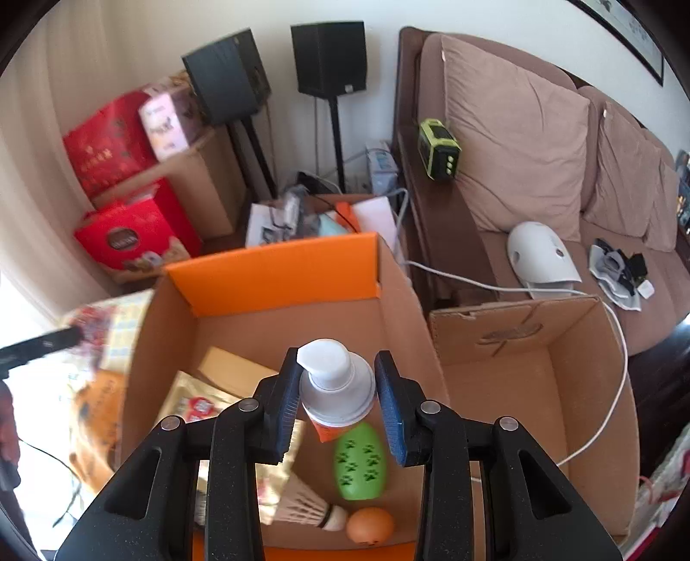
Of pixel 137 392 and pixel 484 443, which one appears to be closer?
pixel 484 443

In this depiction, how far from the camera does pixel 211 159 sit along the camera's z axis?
53.7 cm

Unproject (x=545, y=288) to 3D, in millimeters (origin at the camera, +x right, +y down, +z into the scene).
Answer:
(449, 2, 446)

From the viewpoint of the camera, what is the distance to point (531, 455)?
0.048 metres

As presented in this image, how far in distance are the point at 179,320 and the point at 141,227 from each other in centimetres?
38.5

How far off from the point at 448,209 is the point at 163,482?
498mm

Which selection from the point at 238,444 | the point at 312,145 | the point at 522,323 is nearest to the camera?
the point at 238,444

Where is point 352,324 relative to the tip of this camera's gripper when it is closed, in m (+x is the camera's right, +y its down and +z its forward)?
(0.014, 0.006, 0.164)

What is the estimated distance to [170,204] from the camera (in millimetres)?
502

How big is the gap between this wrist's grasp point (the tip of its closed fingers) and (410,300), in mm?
99

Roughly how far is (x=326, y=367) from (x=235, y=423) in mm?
40

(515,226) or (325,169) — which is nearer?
(515,226)

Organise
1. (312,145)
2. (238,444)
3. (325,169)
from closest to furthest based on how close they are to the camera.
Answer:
(238,444) → (312,145) → (325,169)

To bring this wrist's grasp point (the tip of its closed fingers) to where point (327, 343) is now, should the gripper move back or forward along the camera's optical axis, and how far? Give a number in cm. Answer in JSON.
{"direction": "back", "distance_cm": 2.5}

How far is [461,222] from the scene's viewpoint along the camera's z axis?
0.413m

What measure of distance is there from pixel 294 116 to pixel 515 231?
0.737 m

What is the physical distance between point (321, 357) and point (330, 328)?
0.196m

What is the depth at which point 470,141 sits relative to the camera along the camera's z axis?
507mm

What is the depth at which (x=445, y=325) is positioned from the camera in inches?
9.39

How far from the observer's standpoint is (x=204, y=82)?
1.344 feet

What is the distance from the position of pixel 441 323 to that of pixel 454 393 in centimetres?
14.0

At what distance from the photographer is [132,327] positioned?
0.315 m

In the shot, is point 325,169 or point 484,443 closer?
point 484,443

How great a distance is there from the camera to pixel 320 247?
252 mm

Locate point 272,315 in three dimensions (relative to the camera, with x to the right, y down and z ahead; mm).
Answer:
(-78, 34, 308)

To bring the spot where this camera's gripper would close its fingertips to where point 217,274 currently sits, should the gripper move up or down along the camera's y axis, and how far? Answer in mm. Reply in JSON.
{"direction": "up", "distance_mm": 50}

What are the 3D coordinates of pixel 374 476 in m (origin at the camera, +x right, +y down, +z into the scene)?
(0.030, 0.157, 0.178)
